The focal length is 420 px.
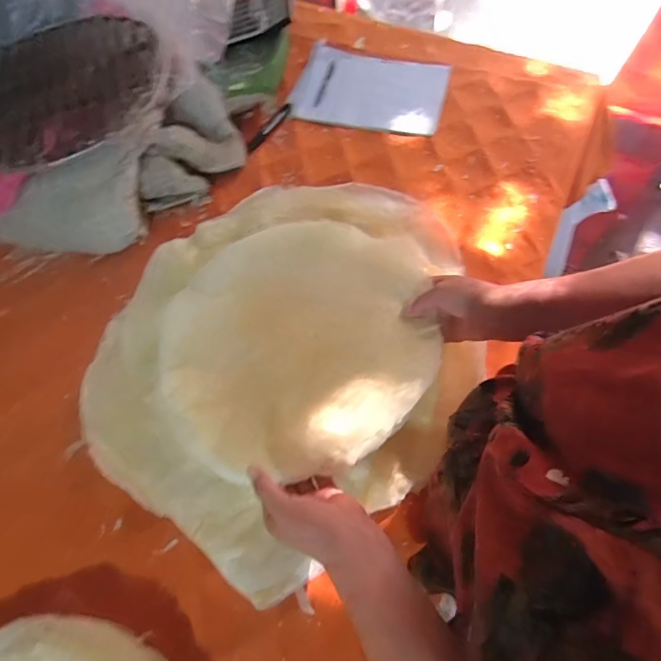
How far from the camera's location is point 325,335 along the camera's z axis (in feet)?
1.800

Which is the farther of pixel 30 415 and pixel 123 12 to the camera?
pixel 123 12

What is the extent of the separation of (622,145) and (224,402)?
1904 millimetres

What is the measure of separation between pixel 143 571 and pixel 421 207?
659 mm

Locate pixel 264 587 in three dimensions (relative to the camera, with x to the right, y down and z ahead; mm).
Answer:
(-77, 300, 490)

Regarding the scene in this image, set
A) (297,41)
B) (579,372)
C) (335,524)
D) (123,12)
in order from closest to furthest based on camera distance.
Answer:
(579,372) → (335,524) → (123,12) → (297,41)

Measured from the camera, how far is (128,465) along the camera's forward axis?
1.739 feet

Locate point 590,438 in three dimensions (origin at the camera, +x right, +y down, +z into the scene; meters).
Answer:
(0.145, 0.060, 0.235)

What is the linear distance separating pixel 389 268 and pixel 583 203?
74.5 centimetres

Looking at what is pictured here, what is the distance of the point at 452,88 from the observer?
0.846 meters

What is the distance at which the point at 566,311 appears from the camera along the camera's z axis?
0.426 m

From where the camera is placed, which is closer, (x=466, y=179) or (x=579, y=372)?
(x=579, y=372)

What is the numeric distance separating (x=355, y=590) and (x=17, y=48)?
1051 millimetres

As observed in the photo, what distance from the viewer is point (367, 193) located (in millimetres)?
700

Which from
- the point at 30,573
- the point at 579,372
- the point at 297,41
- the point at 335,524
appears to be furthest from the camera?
the point at 297,41

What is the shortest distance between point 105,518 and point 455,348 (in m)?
0.498

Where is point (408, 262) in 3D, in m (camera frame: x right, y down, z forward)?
(0.108, -0.094, 0.580)

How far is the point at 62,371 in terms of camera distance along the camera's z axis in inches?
24.82

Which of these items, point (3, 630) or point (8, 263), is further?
point (8, 263)

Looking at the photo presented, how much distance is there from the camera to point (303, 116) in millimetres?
840

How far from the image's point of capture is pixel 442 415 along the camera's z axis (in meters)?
0.547

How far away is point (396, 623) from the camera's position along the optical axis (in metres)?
0.335

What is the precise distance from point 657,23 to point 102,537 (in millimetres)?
1927
